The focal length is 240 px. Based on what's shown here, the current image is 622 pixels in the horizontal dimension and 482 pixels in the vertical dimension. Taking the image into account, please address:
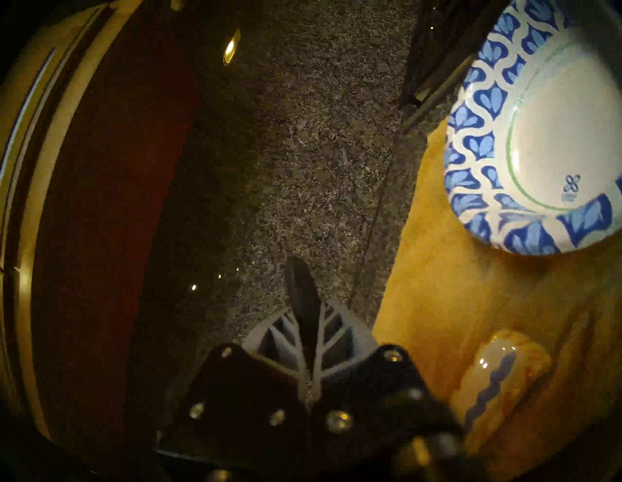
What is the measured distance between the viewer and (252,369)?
0.238 ft

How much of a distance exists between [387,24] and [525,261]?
0.707 m

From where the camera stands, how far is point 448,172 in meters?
0.163

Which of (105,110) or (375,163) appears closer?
(105,110)

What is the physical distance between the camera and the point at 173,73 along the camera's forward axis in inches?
14.81

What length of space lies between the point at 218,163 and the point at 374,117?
36.4 cm

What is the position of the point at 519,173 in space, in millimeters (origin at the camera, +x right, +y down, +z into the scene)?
(143, -47, 139)

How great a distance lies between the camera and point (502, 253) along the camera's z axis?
5.73 inches

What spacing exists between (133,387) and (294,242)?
0.531 meters

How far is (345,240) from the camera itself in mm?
510

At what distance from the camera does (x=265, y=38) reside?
1.661ft

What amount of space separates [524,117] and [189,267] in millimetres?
570

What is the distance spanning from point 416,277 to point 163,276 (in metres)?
0.502

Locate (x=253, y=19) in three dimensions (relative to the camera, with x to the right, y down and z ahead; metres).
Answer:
(-0.146, -0.567, 0.505)

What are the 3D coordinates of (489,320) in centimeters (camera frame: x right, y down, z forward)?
(11.8, 5.1, 13.9)

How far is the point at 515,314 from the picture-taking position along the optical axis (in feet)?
0.394

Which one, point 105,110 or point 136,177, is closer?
point 105,110

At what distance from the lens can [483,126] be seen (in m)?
0.159

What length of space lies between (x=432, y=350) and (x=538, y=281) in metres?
0.109

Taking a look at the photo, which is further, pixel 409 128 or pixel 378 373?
pixel 409 128

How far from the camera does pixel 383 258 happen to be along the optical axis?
0.394m

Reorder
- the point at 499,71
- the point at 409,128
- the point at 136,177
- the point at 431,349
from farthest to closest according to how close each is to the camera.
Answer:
1. the point at 409,128
2. the point at 136,177
3. the point at 431,349
4. the point at 499,71

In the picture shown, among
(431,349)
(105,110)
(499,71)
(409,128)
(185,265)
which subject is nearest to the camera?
(499,71)
